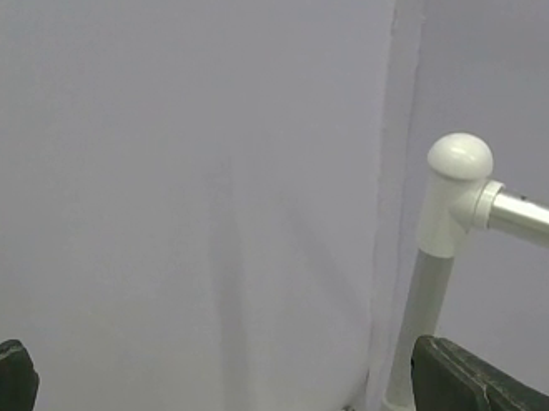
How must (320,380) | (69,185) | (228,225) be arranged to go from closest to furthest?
(69,185), (228,225), (320,380)

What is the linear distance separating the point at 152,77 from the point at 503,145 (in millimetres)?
340

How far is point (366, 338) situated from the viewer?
81.2 centimetres

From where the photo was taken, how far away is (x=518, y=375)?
27.45 inches

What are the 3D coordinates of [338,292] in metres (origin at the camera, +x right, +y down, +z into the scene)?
(0.068, 0.093, 0.696)

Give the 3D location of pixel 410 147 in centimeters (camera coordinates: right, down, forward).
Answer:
(13.2, -5.6, 65.1)

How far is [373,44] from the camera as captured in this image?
1.904 feet

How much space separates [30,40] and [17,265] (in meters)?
0.117

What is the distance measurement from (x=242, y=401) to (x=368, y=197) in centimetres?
24.1

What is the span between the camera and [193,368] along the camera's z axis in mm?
521

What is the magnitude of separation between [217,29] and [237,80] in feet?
0.137

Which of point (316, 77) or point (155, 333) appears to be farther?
point (316, 77)

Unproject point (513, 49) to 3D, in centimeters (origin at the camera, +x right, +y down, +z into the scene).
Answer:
(19.4, -12.6, 54.9)

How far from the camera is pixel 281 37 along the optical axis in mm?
473

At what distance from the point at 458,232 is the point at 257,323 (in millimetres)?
284

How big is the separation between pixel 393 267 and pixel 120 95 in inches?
17.64

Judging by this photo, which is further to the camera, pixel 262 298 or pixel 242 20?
pixel 262 298

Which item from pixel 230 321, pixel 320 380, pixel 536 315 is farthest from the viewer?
pixel 320 380

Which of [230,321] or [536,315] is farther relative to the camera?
[536,315]

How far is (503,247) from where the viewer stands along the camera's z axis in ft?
2.128

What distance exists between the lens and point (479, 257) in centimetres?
67.0

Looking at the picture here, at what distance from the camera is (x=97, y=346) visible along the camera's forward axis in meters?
0.418

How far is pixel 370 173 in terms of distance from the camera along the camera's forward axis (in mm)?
658
